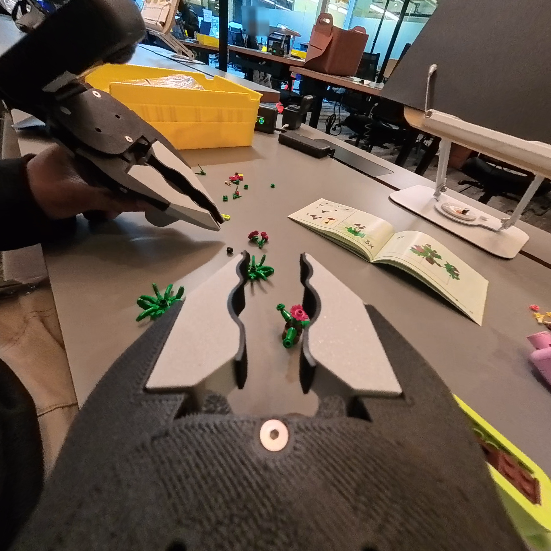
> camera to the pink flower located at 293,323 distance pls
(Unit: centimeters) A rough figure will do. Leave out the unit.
19
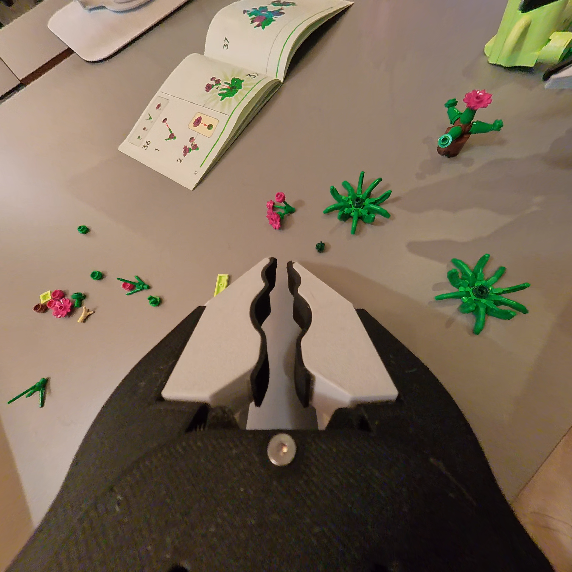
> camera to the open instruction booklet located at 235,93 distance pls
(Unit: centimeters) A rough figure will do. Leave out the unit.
21
